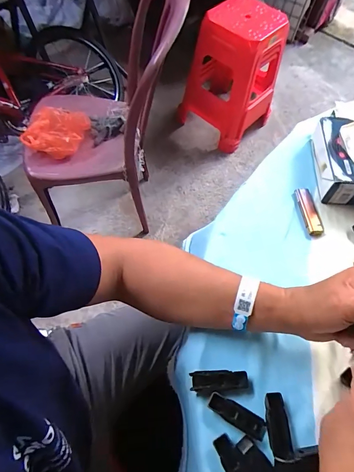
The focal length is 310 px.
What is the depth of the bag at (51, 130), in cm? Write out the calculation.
Endpoints: (81, 112), (54, 159)
True size ~ 17.6 cm
Size in the image = sqrt((81 - 54)**2 + (159 - 112)**2) = 54 px
Depth = focal length * true size / size in the image = 310 * 17.6 / 54 = 101.0 cm
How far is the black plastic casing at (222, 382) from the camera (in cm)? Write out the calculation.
Endpoints: (192, 381), (248, 378)
True size ~ 6.6 cm
Size in the image = sqrt((248 - 192)**2 + (381 - 378)**2) = 56 px
Depth = focal length * true size / size in the image = 310 * 6.6 / 56 = 36.5 cm
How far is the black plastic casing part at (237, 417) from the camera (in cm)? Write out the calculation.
Endpoints: (210, 399), (265, 433)
True size ~ 7.3 cm
Size in the image = sqrt((265 - 210)**2 + (433 - 399)**2) = 65 px
Depth = focal length * true size / size in the image = 310 * 7.3 / 65 = 34.8 cm
